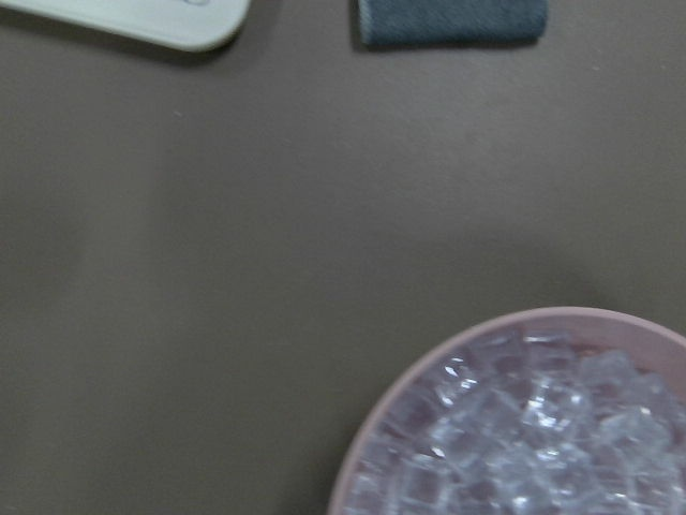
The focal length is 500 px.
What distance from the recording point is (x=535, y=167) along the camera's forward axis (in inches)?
12.57

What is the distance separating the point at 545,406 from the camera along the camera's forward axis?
244mm

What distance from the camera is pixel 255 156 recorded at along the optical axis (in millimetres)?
313

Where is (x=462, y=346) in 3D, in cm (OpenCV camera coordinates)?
(5.7, 4.3, 23.8)

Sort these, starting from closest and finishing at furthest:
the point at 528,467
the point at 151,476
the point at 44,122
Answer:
the point at 528,467, the point at 151,476, the point at 44,122

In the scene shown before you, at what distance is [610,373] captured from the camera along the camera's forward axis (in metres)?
0.246

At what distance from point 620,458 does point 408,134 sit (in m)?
0.214

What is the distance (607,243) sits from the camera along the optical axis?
31.6 cm

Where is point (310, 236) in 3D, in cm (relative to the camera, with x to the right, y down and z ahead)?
(-2.1, -1.2, 30.8)

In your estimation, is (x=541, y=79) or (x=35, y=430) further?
(x=541, y=79)

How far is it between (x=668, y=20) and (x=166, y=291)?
377 millimetres

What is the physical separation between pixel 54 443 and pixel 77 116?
199 millimetres

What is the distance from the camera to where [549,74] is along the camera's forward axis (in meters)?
0.327

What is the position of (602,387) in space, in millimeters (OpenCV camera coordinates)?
(128, 65, 246)

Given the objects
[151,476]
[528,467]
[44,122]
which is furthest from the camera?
[44,122]

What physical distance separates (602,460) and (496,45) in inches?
10.05

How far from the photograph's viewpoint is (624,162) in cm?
32.2

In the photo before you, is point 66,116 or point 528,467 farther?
point 66,116

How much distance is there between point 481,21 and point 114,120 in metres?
0.242

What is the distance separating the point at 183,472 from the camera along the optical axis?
290mm

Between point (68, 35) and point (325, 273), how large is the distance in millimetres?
225

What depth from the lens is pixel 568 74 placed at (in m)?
0.328
